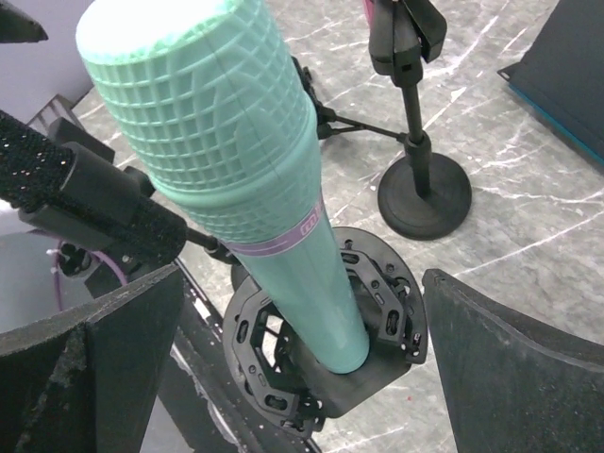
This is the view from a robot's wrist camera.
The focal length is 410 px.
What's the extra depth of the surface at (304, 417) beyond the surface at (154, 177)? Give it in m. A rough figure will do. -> Roughly 0.10 meters farther from the camera.
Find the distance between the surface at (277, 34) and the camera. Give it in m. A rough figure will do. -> It's about 0.08 meters away.
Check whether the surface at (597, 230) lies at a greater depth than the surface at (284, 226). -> Yes
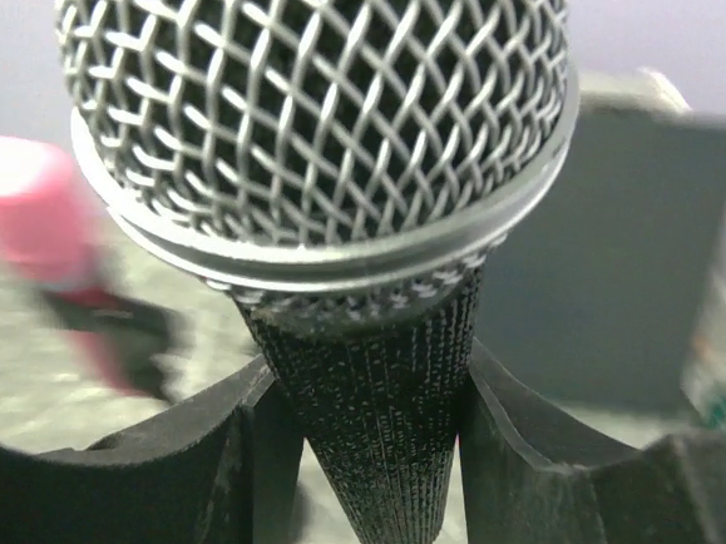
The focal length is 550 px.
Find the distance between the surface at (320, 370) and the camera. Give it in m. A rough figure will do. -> It's about 0.09 meters away.
